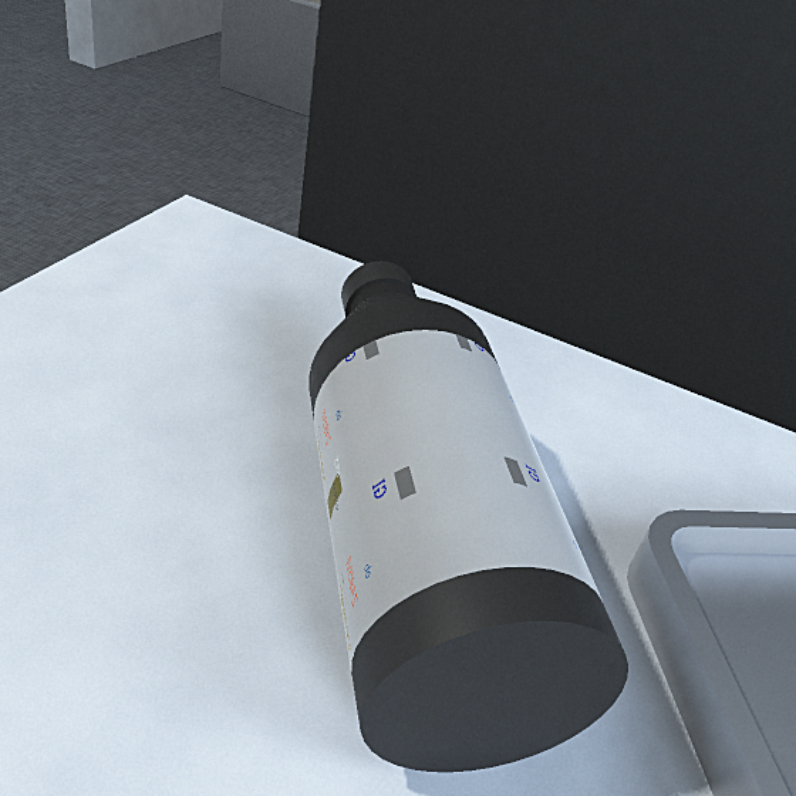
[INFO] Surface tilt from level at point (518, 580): 2°
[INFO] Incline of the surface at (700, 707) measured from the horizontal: 90°
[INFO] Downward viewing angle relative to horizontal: 38°
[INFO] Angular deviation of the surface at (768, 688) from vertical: 90°
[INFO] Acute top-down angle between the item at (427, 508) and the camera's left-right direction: 80°
